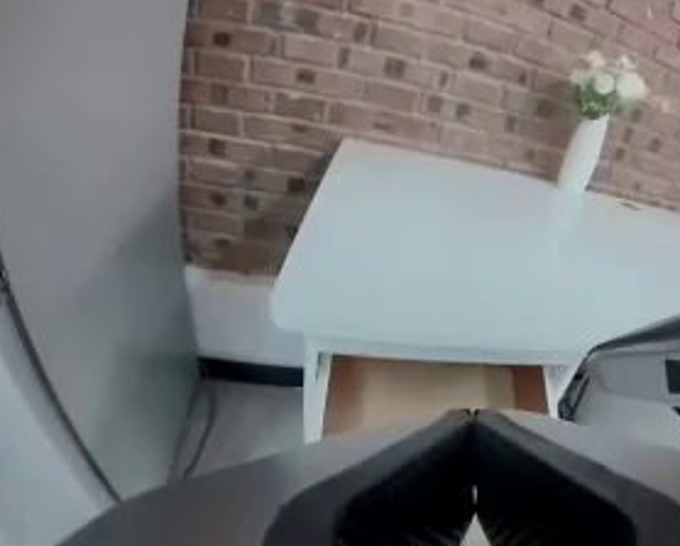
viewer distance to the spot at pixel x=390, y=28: 66.7 centimeters
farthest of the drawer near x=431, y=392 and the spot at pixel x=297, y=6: the spot at pixel x=297, y=6
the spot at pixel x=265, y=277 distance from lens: 101.9 centimeters
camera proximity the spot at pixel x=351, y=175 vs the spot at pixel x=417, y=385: the spot at pixel x=417, y=385
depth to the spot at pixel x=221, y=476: 8.1 centimeters
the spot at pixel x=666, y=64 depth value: 58.8 centimeters
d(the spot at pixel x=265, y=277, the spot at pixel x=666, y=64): 120.1 centimeters
